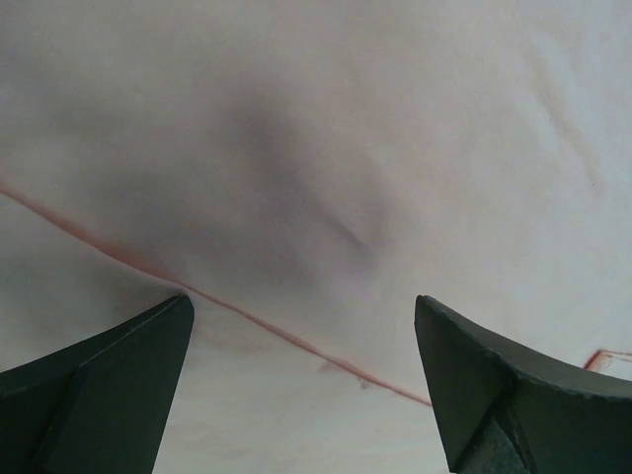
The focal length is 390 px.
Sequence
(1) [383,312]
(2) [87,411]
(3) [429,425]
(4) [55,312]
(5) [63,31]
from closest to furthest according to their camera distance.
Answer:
(2) [87,411]
(5) [63,31]
(4) [55,312]
(1) [383,312]
(3) [429,425]

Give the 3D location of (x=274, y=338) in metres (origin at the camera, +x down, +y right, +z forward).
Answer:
(0.044, -0.022, 0.171)

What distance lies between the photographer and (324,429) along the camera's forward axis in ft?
0.681

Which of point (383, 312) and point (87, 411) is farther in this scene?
point (383, 312)

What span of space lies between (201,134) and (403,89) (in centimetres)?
7.5

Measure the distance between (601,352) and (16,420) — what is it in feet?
1.065

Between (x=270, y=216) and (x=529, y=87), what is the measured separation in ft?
0.398

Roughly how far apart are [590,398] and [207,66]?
12.5 cm

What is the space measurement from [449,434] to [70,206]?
0.136m

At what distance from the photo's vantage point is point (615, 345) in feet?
0.884

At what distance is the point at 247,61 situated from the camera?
0.123m

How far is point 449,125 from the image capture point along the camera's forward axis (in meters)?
0.155

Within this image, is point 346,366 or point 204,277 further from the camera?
point 346,366

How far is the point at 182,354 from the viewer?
13.8 cm

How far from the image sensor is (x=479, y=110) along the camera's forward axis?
157 millimetres

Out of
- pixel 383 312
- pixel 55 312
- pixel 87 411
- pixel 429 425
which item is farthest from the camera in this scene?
pixel 429 425

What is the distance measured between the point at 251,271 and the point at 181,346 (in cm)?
3.8

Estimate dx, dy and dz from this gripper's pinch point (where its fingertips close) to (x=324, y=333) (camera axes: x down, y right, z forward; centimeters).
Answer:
(1.9, 0.9, 3.1)

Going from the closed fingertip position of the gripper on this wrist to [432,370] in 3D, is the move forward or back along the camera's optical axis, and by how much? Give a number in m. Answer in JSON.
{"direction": "back", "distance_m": 0.022}

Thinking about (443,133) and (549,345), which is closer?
(443,133)

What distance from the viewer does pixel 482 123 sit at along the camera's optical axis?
0.160 m

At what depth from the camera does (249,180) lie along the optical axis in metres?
0.139

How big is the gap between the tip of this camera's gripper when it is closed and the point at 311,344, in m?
0.040

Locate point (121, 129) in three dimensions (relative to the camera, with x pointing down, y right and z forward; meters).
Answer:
(-0.034, -0.063, 0.119)

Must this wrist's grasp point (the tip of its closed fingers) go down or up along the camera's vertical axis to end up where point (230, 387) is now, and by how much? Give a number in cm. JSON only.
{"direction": "down", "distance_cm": 4.3}

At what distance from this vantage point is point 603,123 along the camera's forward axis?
0.181 metres

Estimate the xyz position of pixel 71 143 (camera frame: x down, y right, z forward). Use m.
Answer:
(-0.030, -0.077, 0.116)
